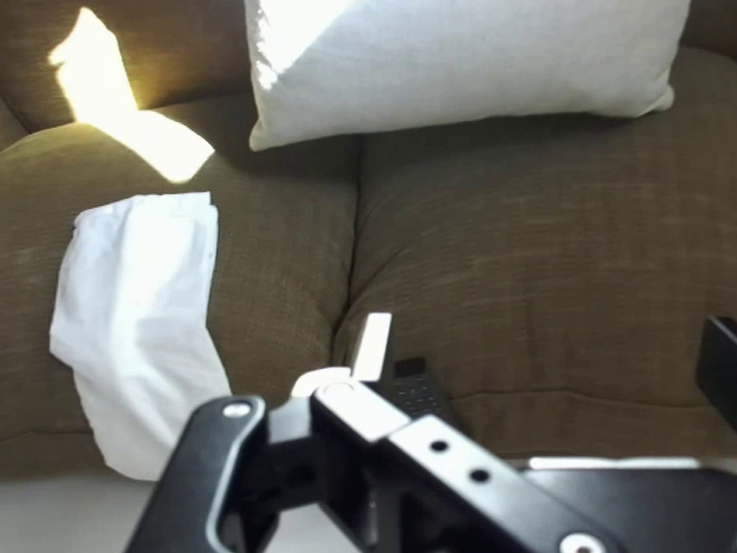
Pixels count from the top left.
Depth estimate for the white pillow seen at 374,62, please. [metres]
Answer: It's roughly 0.476 metres from the lens.
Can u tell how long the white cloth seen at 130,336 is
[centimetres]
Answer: Approximately 32.3 centimetres.
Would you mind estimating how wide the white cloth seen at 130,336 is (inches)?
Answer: Maybe 6.6 inches.
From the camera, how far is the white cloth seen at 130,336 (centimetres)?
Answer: Approximately 58.6 centimetres.
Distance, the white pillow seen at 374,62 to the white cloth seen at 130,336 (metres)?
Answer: I'd say 0.373 metres.
